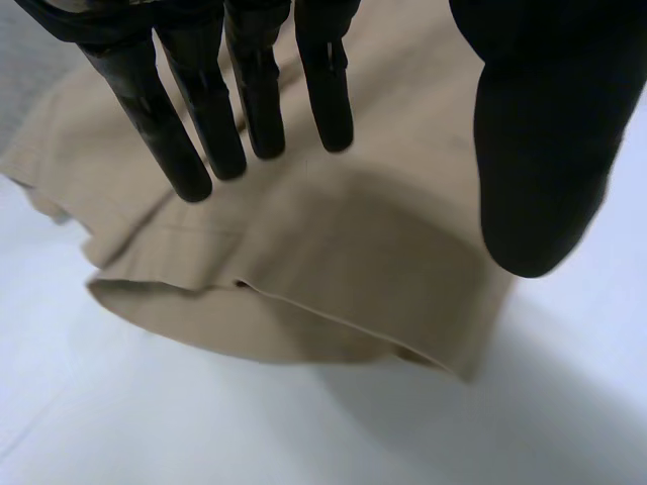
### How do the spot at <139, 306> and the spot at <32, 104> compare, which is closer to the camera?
spot at <139, 306>

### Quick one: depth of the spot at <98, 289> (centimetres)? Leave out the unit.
25.1

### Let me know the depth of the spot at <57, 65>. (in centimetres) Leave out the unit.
61.1

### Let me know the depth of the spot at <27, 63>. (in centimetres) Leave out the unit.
58.8

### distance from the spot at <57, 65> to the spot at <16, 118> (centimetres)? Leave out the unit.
10.4

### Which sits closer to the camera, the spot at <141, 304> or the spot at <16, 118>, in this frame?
spot at <141, 304>

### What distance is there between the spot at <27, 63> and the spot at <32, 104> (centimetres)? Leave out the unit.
5.9

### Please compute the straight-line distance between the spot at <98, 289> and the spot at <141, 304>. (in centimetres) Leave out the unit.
2.8

